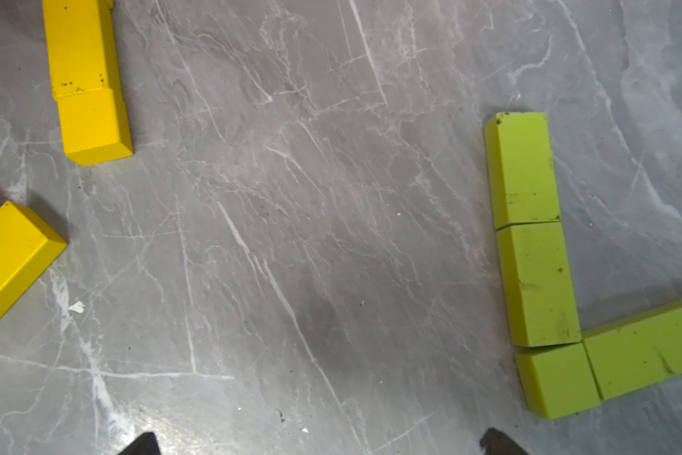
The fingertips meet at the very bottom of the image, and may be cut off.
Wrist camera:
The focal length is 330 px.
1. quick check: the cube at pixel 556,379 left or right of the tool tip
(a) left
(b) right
b
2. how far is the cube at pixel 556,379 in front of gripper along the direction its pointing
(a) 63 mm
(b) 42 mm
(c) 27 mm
a
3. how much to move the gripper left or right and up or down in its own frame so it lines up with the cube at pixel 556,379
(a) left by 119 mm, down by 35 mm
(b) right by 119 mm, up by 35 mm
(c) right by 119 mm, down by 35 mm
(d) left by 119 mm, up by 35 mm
c
